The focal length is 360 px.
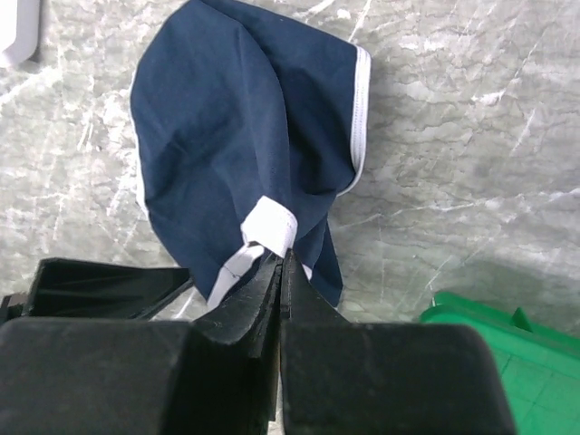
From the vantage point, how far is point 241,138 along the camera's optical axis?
0.818ft

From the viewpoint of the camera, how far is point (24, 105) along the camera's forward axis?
0.322 m

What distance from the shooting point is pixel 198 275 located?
29.9 cm

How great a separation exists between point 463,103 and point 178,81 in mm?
188

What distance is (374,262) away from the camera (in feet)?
0.856

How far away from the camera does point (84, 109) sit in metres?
0.304

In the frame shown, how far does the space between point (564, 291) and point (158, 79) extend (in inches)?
12.06

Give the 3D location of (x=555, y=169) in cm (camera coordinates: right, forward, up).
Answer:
(15.7, 21.3, 2.8)

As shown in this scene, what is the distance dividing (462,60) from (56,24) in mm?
316

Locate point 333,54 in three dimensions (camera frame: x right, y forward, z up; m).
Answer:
(0.022, 0.211, 0.096)

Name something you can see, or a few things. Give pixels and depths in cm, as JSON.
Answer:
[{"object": "navy cloth", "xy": [227, 119], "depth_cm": 24.8}]

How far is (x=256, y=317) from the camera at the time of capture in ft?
0.265

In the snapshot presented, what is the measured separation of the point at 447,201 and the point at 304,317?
187mm

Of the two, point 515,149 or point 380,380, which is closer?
point 380,380

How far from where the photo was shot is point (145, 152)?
27.0cm

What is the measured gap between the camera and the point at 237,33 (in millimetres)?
217

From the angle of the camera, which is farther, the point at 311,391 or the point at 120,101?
the point at 120,101

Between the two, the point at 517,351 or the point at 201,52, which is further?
the point at 201,52
